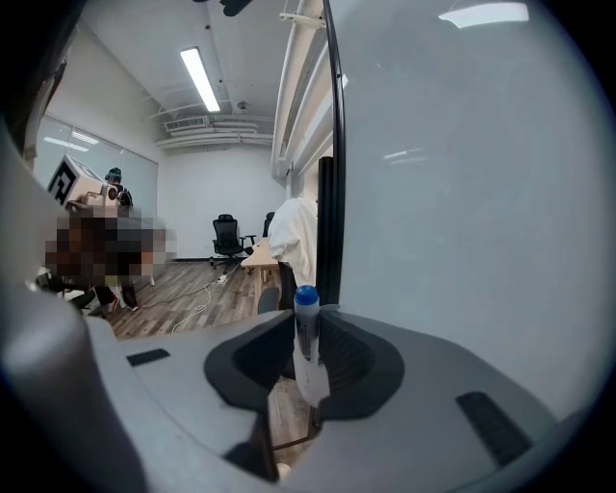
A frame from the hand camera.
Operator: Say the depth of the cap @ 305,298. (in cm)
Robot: 11 centimeters
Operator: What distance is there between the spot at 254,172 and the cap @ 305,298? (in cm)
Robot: 343 centimeters
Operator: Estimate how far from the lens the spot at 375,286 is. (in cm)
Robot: 12 centimeters
